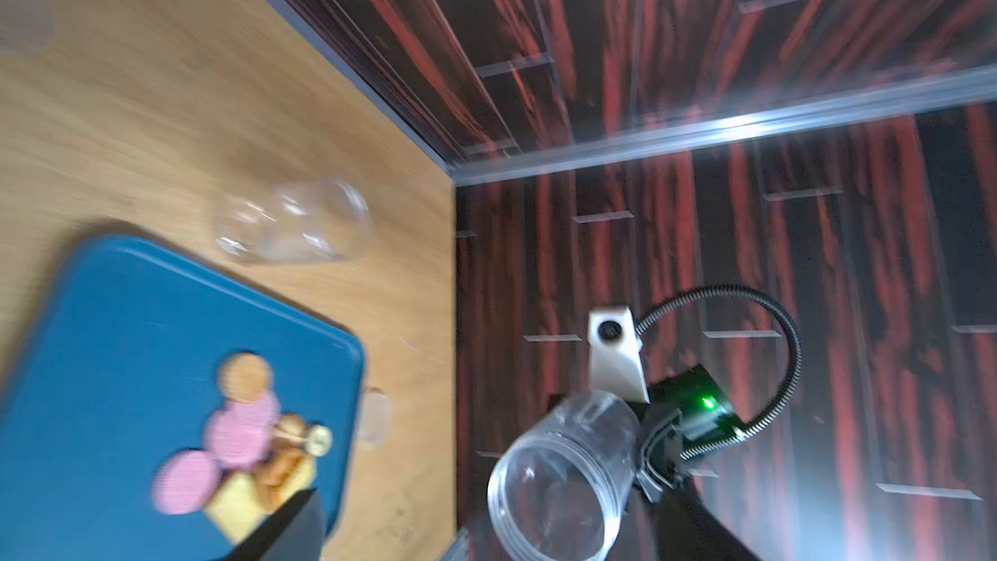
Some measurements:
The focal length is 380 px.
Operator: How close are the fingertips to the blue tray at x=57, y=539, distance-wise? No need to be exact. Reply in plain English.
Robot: The fingertips are 306 mm from the blue tray.
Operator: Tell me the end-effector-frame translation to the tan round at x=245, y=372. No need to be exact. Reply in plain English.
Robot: Move the gripper 217 mm left, 129 mm down and 217 mm forward.
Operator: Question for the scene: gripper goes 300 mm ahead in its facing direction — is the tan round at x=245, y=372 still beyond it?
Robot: no
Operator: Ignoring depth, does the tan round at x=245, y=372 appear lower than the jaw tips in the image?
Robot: No.
